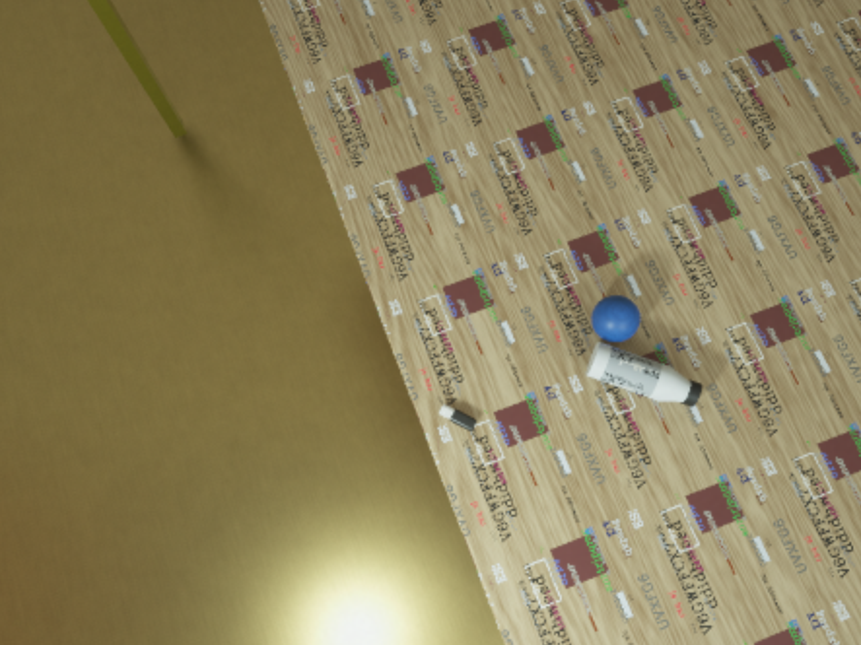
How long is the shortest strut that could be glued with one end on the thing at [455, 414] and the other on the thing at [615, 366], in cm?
14.1
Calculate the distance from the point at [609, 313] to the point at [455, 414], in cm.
21.5
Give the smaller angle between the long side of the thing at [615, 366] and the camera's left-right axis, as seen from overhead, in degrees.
20
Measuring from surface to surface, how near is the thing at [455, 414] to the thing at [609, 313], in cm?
17.8
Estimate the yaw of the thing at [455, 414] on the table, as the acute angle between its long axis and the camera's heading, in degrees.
62
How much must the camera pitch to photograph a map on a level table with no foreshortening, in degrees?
17
